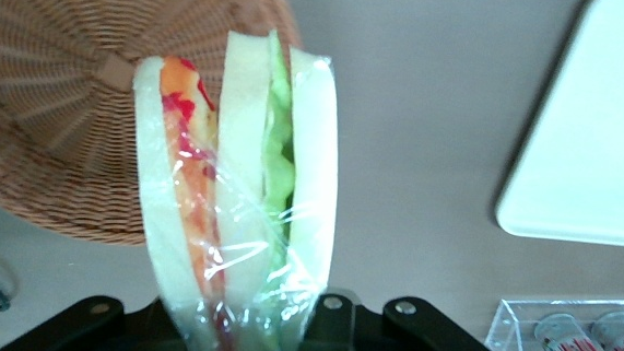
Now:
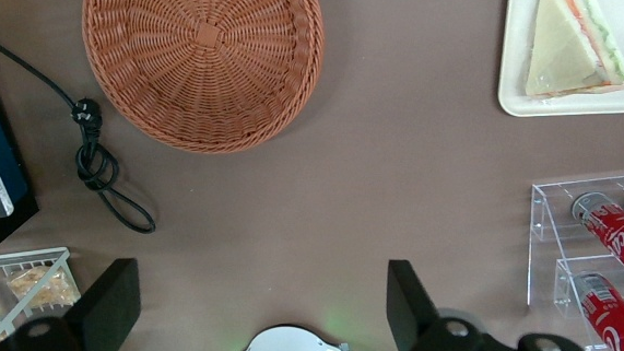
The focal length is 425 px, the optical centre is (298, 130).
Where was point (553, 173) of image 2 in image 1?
[528, 290]
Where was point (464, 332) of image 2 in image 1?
on the gripper
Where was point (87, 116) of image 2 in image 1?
out of view
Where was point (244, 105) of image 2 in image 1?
hidden
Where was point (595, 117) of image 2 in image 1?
[590, 241]
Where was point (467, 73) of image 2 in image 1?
[467, 175]
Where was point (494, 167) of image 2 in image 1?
[467, 279]
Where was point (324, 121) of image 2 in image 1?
hidden
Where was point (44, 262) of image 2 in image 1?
out of view
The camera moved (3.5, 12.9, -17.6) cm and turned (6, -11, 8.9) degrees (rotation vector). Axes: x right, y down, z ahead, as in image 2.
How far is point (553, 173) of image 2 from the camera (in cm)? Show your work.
In image 1: (528, 290)
Lens distortion: small
Without the rotation = (528, 290) rotated by (-6, 11, -8.9) degrees = (694, 319)
Parallax in y = 319 - 173 = 146 px
Pixels from centre = 319 - 130 = 189 px
Depth = (focal length * move down - pixels from centre * move ahead) / parallax = (425 * 12.9 - 189 * (-17.6)) / 146 = (5482.5 - (-3326.4)) / 146 = 8808.9 / 146 = 60.3 cm
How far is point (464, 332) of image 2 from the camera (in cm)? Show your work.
In image 1: it moves with the camera, so can't triangulate
Depth ≈ 10.1 cm
